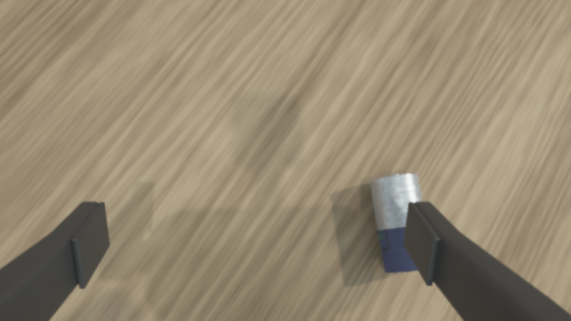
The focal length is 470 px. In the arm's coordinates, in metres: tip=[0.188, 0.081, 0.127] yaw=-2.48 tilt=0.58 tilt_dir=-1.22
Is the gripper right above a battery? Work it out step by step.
Battery: pixel (393, 218)
Spot straight below the gripper: (227, 235)
Offset right in the picture ≈ 0.083 m
Offset up in the picture ≈ 0.007 m
Picture right, in the arm's axes = (cos(yaw), sin(yaw)) = (cos(-2.48), sin(-2.48)) = (-0.789, -0.614)
Picture up, in the arm's axes = (-sin(yaw), cos(yaw)) = (0.614, -0.789)
Move = offset right * picture right + offset up * picture up = 0.083 * (-0.789, -0.614) + 0.007 * (0.614, -0.789) = (-0.061, -0.056) m
New position = tip + move = (0.188, 0.081) + (-0.061, -0.056) = (0.127, 0.025) m
Length of the move = sqrt((-0.061)^2 + (-0.056)^2) = 0.083 m
Lined up (within 0.02 m)? 0.083 >= 0.02, so no
